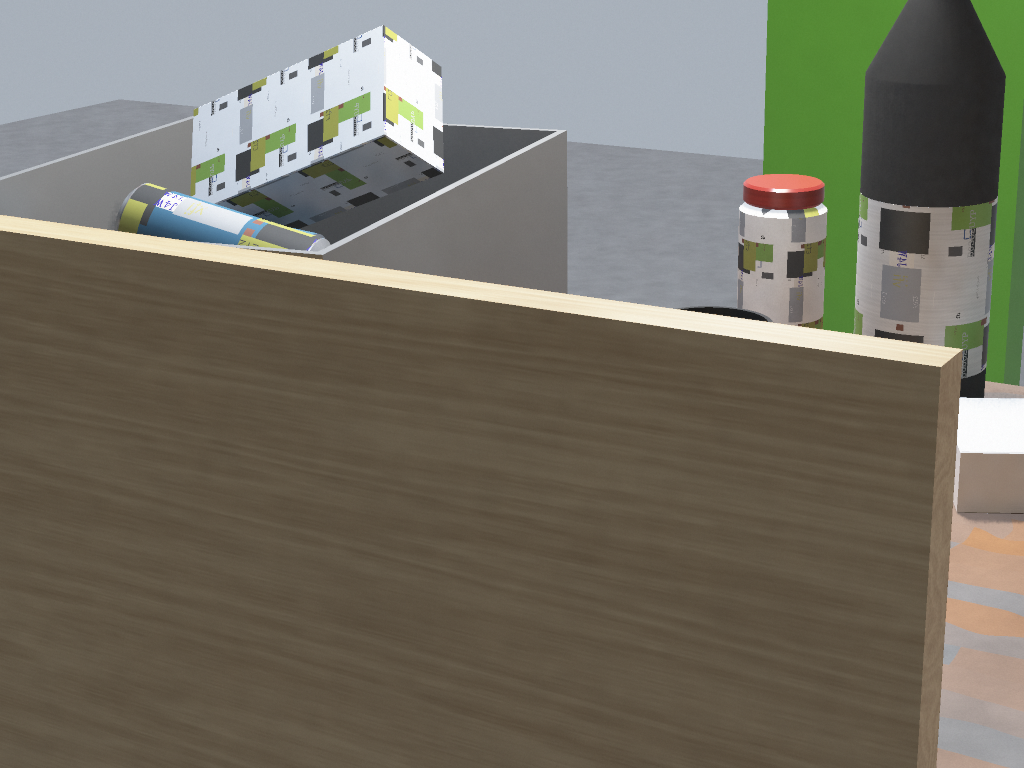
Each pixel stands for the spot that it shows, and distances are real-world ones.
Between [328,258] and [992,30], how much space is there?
1665 mm

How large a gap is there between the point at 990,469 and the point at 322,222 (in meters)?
0.59

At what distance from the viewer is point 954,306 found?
1.20 m

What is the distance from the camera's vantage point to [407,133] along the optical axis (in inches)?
48.29

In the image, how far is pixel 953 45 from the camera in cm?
115.9

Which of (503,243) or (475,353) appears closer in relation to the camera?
(475,353)

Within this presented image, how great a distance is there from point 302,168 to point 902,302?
0.40 m

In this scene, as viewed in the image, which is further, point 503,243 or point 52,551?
point 503,243

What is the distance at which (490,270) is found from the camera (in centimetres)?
125.6

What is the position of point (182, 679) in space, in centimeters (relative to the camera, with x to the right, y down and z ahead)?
(-12.9, 11.6, 73.0)

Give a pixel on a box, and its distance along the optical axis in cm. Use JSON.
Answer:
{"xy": [323, 133], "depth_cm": 123.8}

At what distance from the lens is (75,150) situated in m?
6.34

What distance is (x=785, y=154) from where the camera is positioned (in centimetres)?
266.4

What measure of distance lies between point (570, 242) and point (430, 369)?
4.37 m

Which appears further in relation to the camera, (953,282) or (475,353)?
(953,282)

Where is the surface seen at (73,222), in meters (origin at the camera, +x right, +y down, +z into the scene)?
(-0.307, -0.113, 1.307)

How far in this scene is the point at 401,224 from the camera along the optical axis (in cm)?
111.2

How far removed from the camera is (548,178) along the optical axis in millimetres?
1346
